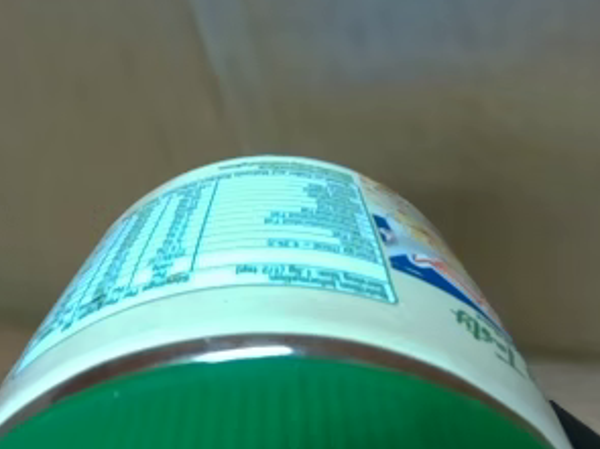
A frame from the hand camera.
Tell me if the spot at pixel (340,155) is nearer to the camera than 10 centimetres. No.
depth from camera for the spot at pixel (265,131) About 20.8 centimetres.
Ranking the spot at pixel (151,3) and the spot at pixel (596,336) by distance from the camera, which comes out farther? The spot at pixel (596,336).
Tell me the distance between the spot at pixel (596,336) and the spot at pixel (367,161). About 11.0 centimetres.
